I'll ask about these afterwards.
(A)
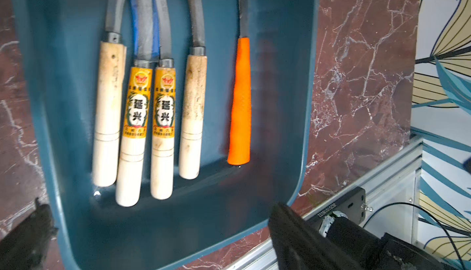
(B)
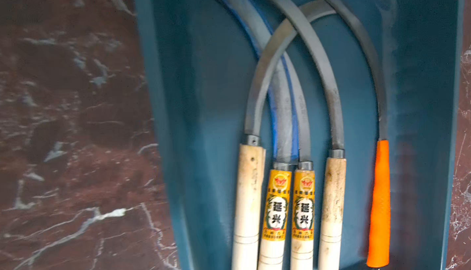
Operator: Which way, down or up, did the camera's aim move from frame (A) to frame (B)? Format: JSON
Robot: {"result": "up"}
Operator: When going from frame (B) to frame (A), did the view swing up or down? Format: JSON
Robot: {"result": "down"}
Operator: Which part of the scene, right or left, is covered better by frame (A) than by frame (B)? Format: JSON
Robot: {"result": "right"}
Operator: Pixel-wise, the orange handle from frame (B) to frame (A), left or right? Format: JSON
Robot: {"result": "left"}
